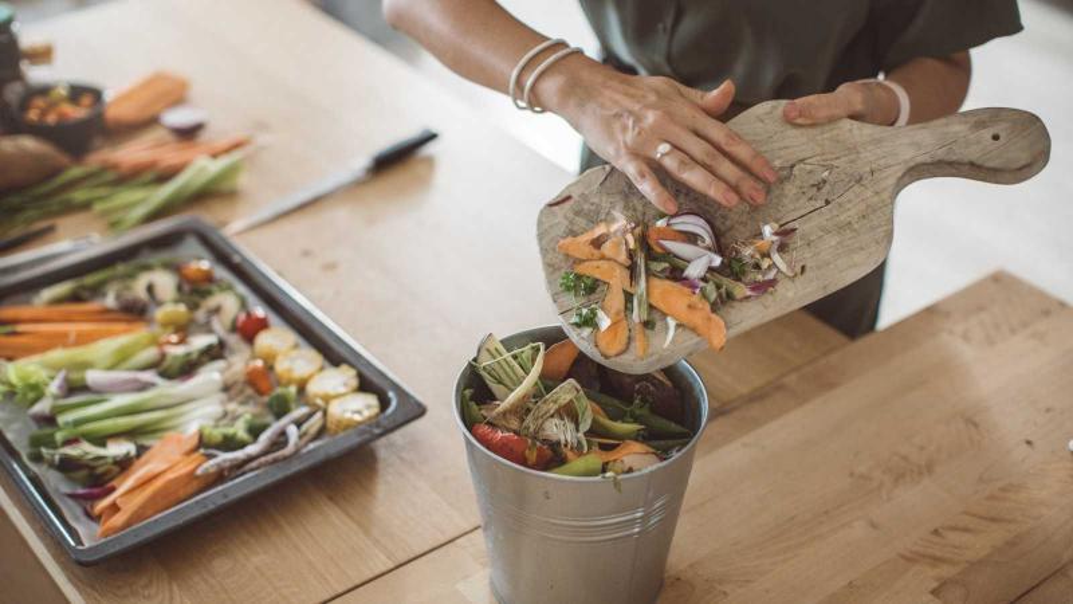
Measured in 3D, the distance from the kitchen knife at (334, 183) to the black bowl at (61, 130) is 0.31 m.
The distance between the lens and the black bowl is 1.89 m.
The longest side of the black bowl is approximately 0.11 m.
